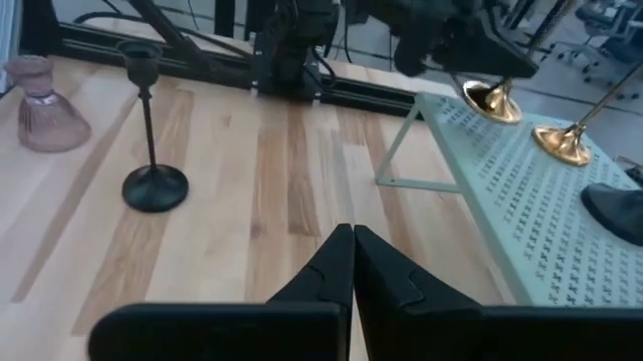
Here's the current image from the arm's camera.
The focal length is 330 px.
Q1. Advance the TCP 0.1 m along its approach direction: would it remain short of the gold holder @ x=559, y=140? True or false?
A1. True

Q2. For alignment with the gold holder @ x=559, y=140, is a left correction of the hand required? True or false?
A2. False

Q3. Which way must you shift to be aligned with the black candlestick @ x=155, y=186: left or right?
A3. left

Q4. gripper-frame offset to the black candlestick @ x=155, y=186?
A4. 0.194 m left, 0.073 m down and 0.236 m forward

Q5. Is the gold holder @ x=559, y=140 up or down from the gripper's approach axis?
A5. Down

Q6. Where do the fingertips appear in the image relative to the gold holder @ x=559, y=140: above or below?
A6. Below

